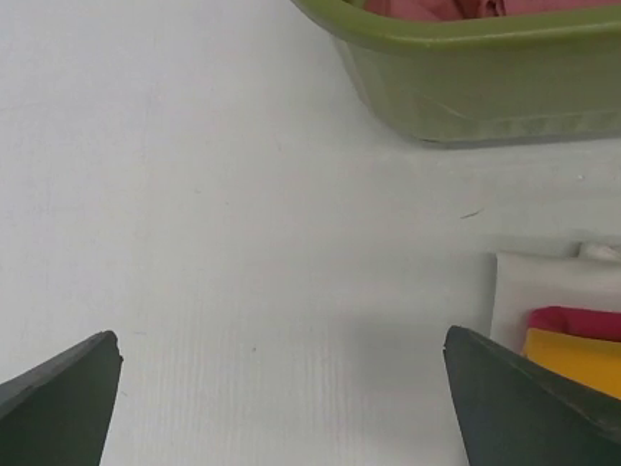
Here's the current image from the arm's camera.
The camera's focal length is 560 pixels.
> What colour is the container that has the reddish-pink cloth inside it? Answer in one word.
Green
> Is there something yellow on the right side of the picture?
Yes, there's a yellow-orange item.
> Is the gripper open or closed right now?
The gripper is open, with its two fingers spread apart.
> distance from camera to the white cloth seen at [544, 282]? Roughly is fine. Tell me briefly.
Its depth is about 296 mm.
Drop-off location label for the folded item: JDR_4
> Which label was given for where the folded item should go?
The folded item should go to the location labelled JDR_4.
